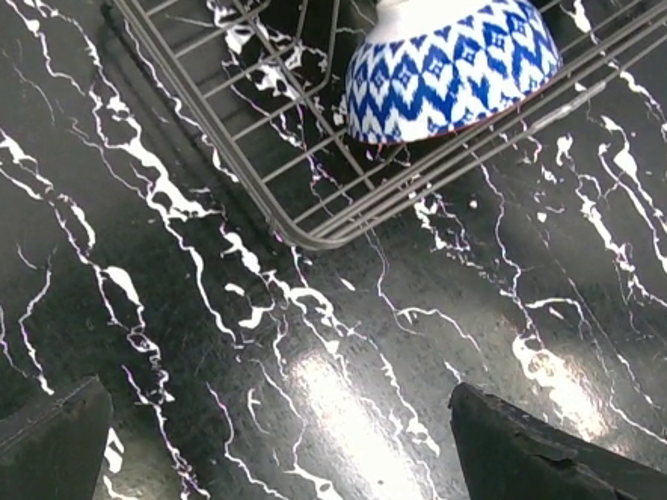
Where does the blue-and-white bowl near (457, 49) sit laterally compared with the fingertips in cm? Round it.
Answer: 8 to the right
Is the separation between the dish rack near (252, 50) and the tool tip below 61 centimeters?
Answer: Yes.
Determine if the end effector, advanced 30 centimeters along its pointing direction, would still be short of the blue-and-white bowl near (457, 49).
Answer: No.
